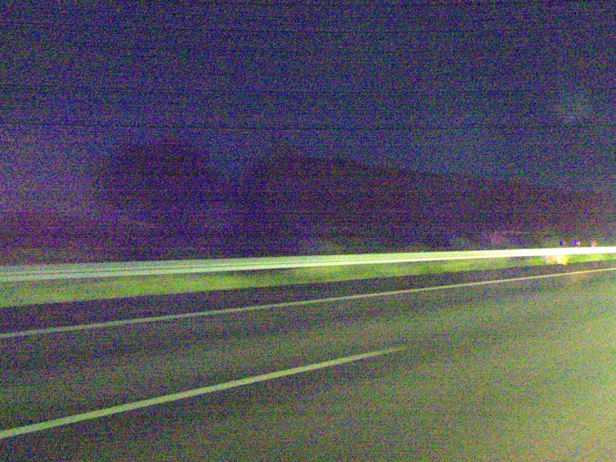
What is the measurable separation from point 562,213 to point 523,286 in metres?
24.7

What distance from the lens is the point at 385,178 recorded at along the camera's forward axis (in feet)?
78.5

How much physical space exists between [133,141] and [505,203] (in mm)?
31598

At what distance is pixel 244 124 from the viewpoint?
20.2 meters

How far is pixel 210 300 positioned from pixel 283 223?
1064 cm

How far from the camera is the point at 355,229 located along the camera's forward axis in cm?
2246

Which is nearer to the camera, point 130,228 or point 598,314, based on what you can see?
point 598,314

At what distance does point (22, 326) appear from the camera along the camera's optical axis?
781 centimetres

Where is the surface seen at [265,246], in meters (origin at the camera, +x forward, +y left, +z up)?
(19.12, 1.60, -0.59)

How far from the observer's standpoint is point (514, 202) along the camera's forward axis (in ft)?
99.0

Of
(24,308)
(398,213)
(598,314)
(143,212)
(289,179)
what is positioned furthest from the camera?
(143,212)

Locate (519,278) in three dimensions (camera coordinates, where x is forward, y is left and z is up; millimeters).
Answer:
(14399, -6563, -1433)

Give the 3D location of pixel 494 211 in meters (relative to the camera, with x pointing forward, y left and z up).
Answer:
(28.87, -11.55, 1.17)

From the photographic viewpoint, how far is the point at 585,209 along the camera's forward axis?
35372mm

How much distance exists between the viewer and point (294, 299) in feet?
34.0

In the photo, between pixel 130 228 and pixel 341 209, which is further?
pixel 130 228

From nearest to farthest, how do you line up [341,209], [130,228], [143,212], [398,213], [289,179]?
[289,179]
[341,209]
[398,213]
[130,228]
[143,212]

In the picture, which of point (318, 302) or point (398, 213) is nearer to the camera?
point (318, 302)

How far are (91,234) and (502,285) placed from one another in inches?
1277

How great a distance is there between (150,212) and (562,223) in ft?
110

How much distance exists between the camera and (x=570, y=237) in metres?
32.2

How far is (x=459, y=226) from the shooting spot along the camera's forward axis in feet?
88.6

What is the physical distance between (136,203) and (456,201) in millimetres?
27827
